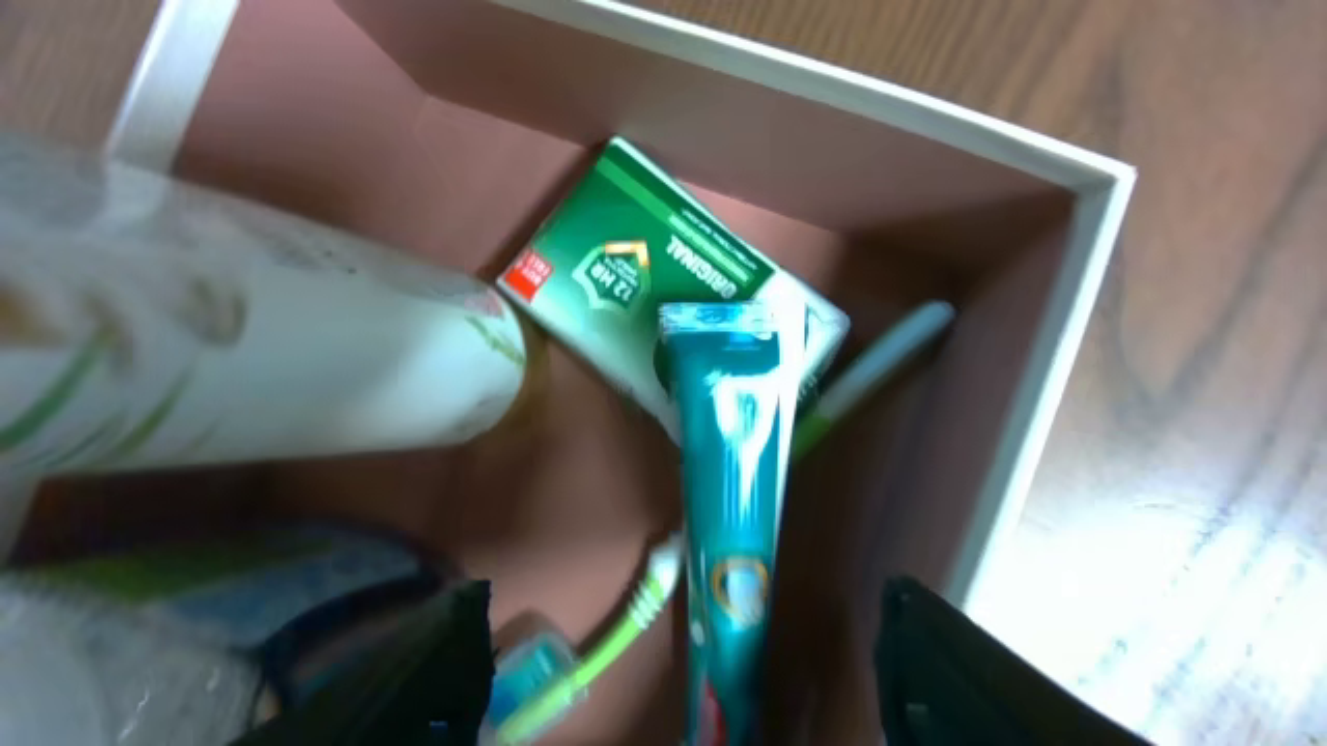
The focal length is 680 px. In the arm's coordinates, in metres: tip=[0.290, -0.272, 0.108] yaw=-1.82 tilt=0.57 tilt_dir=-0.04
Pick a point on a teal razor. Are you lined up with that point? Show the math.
Teal razor: pixel (730, 477)
Where the gripper would land: (694, 552)
Offset right in the image ≈ 0.008 m
Offset up in the image ≈ 0.017 m
Image right, in the arm's axes = (cos(yaw), sin(yaw)) = (cos(-1.82), sin(-1.82)) = (-0.247, -0.969)
Image up, in the arm's axes = (-sin(yaw), cos(yaw)) = (0.969, -0.247)
Move = offset right × image right + offset up × image up = 0.008 × (-0.247, -0.969) + 0.017 × (0.969, -0.247) = (0.014, -0.012) m
Target = tip + move = (0.290, -0.272) + (0.014, -0.012) = (0.304, -0.284) m
Length of the move = √(0.014² + (-0.012)²) = 0.018 m
Lined up (within 0.02 m)? 0.018 < 0.02, so yes
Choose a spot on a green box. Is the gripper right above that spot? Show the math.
Green box: pixel (631, 262)
Where the gripper would land: (694, 552)
Offset right in the image ≈ -0.021 m
Offset up in the image ≈ 0.076 m
Image right, in the arm's axes = (cos(yaw), sin(yaw)) = (cos(-1.82), sin(-1.82)) = (-0.247, -0.969)
Image up, in the arm's axes = (-sin(yaw), cos(yaw)) = (0.969, -0.247)
Move = offset right × image right + offset up × image up = -0.021 × (-0.247, -0.969) + 0.076 × (0.969, -0.247) = (0.079, 0.002) m
Target = tip + move = (0.290, -0.272) + (0.079, 0.002) = (0.369, -0.270) m
Length of the move = √(0.079² + 0.002²) = 0.079 m
Lined up (within 0.02 m)? 0.079 ≥ 0.02, so no
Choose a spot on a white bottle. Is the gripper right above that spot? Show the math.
White bottle: pixel (291, 355)
Where the gripper would land: (694, 552)
Offset right in the image ≈ -0.057 m
Offset up in the image ≈ 0.036 m
Image right, in the arm's axes = (cos(yaw), sin(yaw)) = (cos(-1.82), sin(-1.82)) = (-0.247, -0.969)
Image up, in the arm's axes = (-sin(yaw), cos(yaw)) = (0.969, -0.247)
Move = offset right × image right + offset up × image up = -0.057 × (-0.247, -0.969) + 0.036 × (0.969, -0.247) = (0.049, 0.046) m
Target = tip + move = (0.290, -0.272) + (0.049, 0.046) = (0.339, -0.226) m
Length of the move = √(0.049² + 0.046²) = 0.067 m
Lined up (within 0.02 m)? 0.067 ≥ 0.02, so no
